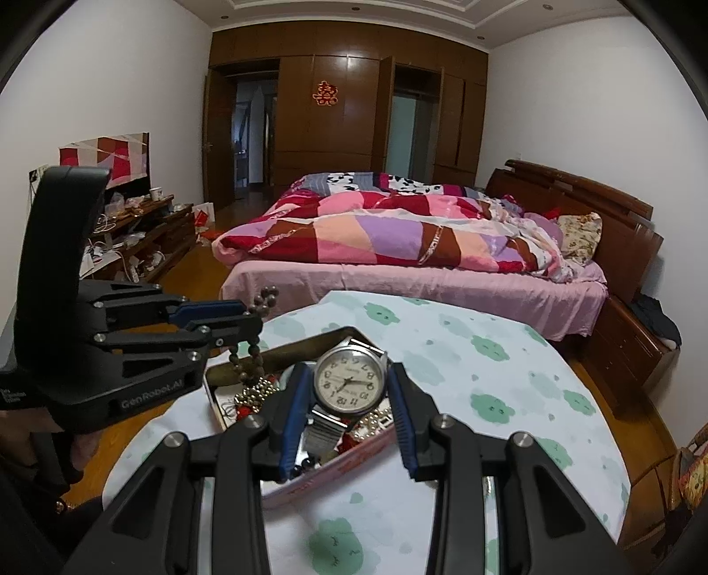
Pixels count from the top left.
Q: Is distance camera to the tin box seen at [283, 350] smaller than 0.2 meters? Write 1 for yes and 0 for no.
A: 0
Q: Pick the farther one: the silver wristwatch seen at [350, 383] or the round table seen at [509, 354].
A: the round table
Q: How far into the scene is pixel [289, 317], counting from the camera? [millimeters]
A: 423 millimeters
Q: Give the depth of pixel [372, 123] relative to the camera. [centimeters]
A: 274.1 centimeters
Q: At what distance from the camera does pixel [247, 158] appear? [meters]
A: 4.126 meters
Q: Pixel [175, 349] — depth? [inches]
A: 4.7 inches
